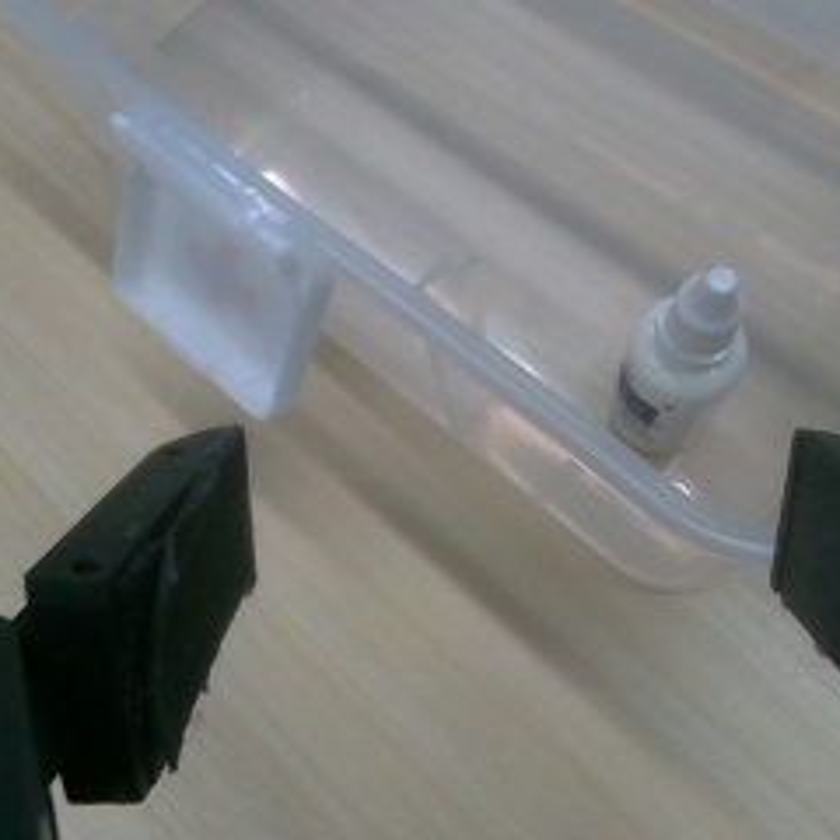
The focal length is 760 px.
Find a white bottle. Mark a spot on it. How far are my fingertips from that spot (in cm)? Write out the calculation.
Where the fingertips would meet: at (503, 464), depth ≈ 11.2 cm
White bottle: at (684, 362), depth ≈ 18.7 cm
Ahead = object depth - fingertip depth = 18.7 - 11.2 = 7.5 cm
Right of the fingertips ≈ 5.0 cm
Down from the fingertips ≈ -2.1 cm
Total distance = sqrt(ahead^2 + right^2 + down^2) = sqrt(7.5^2 + 5.0^2 + (-2.1)^2) = 9.3 cm
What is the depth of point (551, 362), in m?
0.257
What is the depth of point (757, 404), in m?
0.246
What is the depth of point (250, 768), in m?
0.223
